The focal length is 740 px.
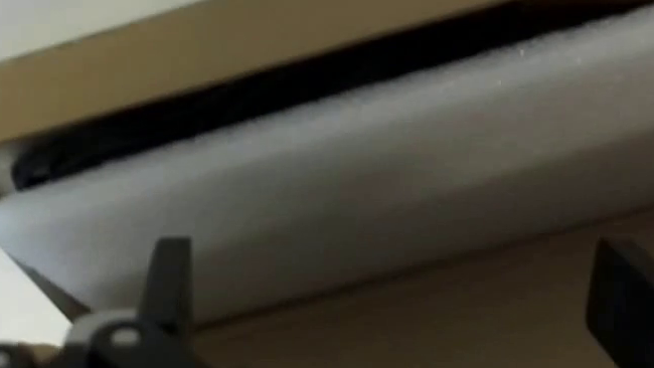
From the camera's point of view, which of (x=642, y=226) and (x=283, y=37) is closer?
(x=283, y=37)

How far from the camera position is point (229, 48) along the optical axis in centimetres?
20.6

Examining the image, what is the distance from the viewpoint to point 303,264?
9.98 inches

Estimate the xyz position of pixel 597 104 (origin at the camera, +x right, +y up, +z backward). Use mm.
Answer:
(75, 23, -217)

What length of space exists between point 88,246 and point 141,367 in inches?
4.48

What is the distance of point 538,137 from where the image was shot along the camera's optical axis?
225 mm

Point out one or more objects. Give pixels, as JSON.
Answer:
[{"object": "lid", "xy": [456, 338]}]

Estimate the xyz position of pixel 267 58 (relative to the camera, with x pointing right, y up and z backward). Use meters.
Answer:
(-0.017, 0.034, -0.200)

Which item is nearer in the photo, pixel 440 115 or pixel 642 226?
pixel 440 115

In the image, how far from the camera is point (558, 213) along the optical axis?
26.9cm

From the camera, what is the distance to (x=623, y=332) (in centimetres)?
15.3

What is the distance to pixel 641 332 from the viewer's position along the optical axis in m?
0.15

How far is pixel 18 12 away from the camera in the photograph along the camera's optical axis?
212mm

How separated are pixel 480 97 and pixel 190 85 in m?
0.08

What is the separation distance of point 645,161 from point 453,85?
91 mm

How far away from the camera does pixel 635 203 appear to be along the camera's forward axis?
0.28 m

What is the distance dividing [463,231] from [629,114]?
6.6cm

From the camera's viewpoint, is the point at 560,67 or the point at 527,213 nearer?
the point at 560,67
